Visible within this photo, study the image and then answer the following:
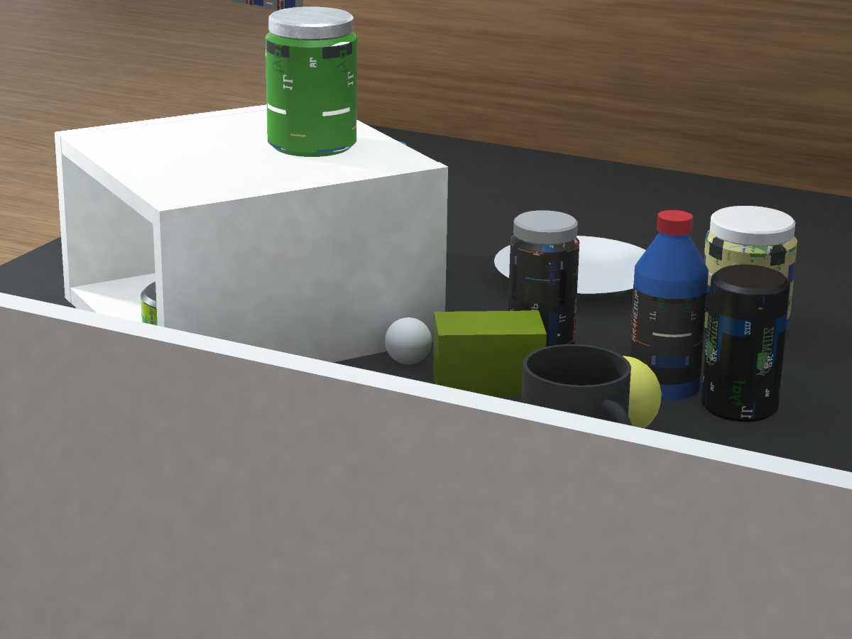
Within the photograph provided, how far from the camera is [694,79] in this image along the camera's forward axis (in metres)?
2.175

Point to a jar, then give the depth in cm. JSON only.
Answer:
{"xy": [546, 271], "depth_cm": 161.5}

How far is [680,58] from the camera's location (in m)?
2.174

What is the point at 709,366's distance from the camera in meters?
1.550

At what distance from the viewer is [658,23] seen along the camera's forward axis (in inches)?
85.48

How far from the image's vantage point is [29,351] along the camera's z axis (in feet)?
3.915

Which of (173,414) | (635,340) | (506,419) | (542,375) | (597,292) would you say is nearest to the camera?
(506,419)

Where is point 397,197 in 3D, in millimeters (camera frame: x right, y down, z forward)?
(-26, -110, 1632)

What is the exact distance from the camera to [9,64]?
5.360 m

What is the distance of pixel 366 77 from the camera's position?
2.374 meters

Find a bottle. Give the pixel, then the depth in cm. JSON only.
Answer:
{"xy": [670, 307], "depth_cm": 155.7}

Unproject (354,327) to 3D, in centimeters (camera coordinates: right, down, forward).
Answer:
(-6.5, 0.7, 165.6)

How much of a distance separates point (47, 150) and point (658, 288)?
3.234 m

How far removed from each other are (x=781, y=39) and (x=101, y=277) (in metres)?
0.850

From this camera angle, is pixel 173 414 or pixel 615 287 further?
pixel 615 287

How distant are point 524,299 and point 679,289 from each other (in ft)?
0.498

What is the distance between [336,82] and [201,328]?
0.260 metres

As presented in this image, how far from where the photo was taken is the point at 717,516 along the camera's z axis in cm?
100.6

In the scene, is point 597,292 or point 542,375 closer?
point 542,375
